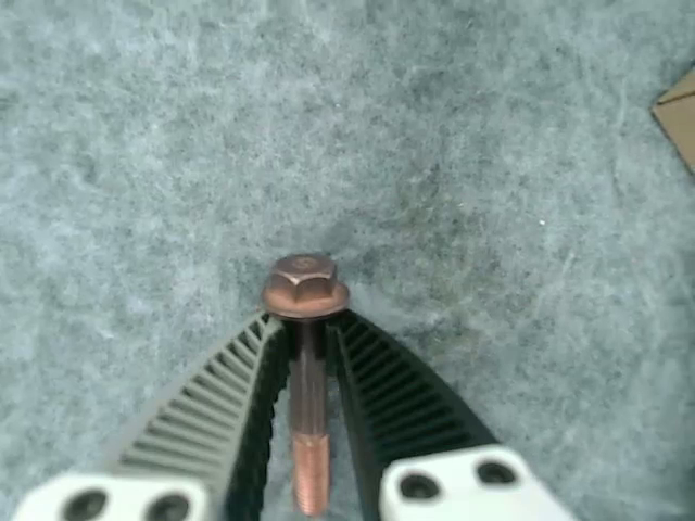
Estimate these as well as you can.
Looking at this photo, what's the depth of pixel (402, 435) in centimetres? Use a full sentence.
Pixel (402, 435) has a depth from the camera of 8.5 cm.
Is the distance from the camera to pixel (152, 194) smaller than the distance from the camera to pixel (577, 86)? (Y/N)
Y.
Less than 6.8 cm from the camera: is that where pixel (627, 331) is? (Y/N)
N.
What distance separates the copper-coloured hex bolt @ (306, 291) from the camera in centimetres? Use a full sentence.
As far as I can tell, the copper-coloured hex bolt @ (306, 291) is 11.5 cm from the camera.
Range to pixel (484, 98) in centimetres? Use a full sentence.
Pixel (484, 98) is at a depth of 15.1 cm.
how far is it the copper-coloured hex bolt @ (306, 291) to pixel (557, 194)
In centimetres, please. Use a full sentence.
Measured in 3D, the distance from the copper-coloured hex bolt @ (306, 291) to pixel (557, 194) is 9.1 cm.
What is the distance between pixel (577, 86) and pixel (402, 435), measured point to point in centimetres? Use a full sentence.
The Euclidean distance from pixel (577, 86) to pixel (402, 435) measures 13.0 cm.
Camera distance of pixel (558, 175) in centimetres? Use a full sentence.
From the viewpoint of this photo, pixel (558, 175) is 15.6 cm away.
